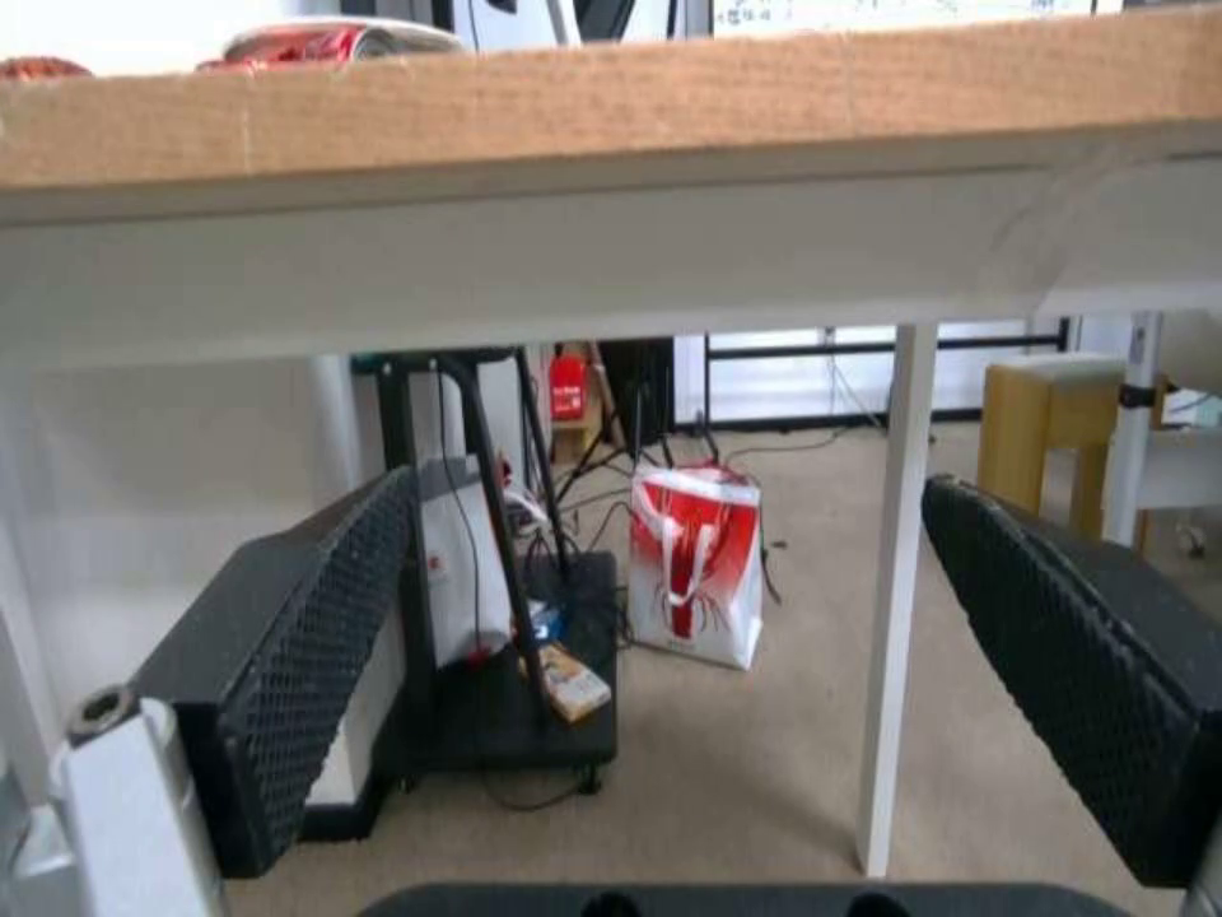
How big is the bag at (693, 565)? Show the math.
Physical size ≈ 28.9 cm
Endpoints: (631, 564), (760, 568)
Size in pixels = √((760 − 631)² + (568 − 564)²) = 129 px
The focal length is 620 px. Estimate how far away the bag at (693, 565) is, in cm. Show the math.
Depth = focal length × physical size ÷ size in pixels = 620 × 28.9 ÷ 129 = 138.9 cm
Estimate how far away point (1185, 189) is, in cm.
23.2
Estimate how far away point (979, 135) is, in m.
0.160
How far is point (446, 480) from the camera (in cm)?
114.7
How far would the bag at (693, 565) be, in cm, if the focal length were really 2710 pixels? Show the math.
Depth = focal length × physical size ÷ size in pixels = 2710 × 28.9 ÷ 129 = 607.1 cm
